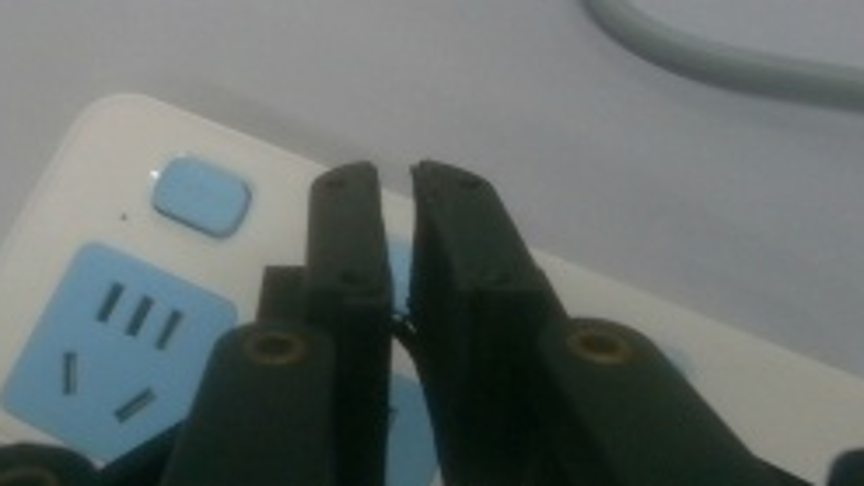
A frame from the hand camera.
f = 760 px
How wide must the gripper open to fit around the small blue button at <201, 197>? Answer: Roughly 13 millimeters.
